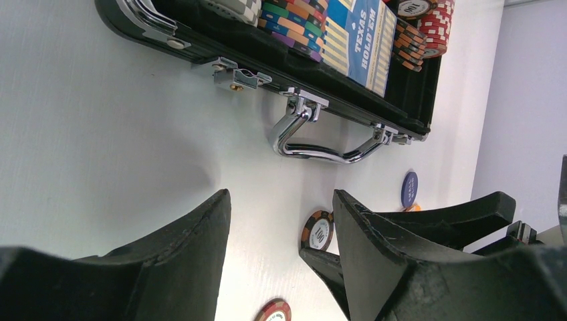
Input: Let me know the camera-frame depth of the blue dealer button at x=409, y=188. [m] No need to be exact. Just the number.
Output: 0.37
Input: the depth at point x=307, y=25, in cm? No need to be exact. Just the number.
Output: 13
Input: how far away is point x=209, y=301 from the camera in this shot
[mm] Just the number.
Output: 106
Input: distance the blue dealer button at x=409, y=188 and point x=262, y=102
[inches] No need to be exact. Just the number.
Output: 11
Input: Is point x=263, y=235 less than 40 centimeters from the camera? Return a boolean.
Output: true
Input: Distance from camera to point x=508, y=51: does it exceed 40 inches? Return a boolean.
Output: false
